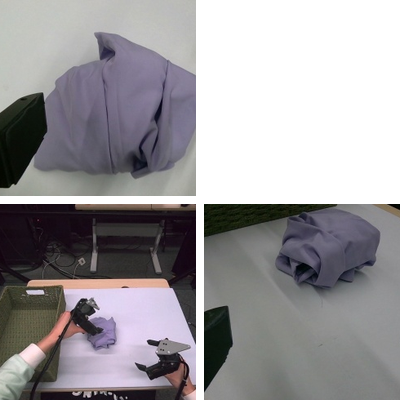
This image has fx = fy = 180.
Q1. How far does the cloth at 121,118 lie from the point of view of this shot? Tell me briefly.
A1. That's 0.129 m.

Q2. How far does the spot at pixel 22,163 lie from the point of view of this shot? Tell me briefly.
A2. That's 0.076 m.

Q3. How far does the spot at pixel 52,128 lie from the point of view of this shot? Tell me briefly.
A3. That's 0.160 m.

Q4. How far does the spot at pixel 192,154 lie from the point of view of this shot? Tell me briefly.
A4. That's 0.185 m.

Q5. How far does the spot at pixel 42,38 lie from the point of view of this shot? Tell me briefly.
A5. That's 0.243 m.

